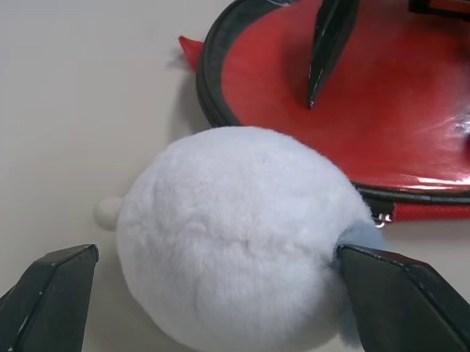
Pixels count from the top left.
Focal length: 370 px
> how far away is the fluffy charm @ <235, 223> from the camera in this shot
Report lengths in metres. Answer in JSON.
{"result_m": 0.090}
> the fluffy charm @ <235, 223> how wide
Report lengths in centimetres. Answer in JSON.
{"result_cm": 6.9}
